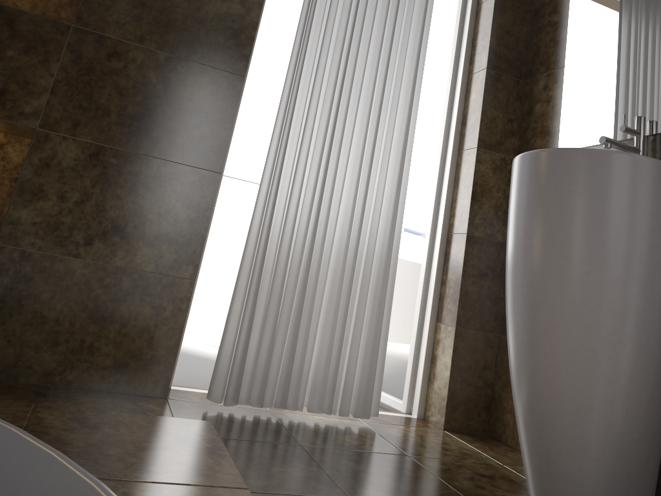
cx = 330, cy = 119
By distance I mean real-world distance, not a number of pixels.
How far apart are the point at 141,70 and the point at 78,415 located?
3.70ft

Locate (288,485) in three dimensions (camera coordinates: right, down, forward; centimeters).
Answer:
(-9, 80, 121)

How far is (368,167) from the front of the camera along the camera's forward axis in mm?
2060

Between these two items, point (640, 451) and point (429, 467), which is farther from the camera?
point (429, 467)

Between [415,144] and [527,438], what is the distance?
1423 millimetres

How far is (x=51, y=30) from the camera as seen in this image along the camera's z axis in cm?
180

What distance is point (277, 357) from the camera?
1804mm

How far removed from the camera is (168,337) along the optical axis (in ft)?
5.74

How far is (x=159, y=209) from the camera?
1813 millimetres

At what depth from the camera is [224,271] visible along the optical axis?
4.24 meters

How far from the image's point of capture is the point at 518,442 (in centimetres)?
195

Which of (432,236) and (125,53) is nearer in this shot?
(125,53)

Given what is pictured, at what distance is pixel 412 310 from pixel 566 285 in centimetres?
104

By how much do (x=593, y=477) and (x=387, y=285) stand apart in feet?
2.80

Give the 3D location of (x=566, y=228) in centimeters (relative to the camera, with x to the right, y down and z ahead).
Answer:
(62, 28, 146)

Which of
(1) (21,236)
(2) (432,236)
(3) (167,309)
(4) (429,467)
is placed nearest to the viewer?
(4) (429,467)

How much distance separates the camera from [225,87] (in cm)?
197

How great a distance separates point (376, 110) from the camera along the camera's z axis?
6.96 ft

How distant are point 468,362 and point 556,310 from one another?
2.67 feet

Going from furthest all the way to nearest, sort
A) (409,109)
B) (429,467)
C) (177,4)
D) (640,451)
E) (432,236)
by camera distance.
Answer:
1. (432,236)
2. (409,109)
3. (177,4)
4. (429,467)
5. (640,451)

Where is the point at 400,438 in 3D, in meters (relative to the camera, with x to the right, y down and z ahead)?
(0.23, 1.02, 1.79)

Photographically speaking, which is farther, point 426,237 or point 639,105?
point 426,237

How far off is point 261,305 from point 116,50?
97 cm
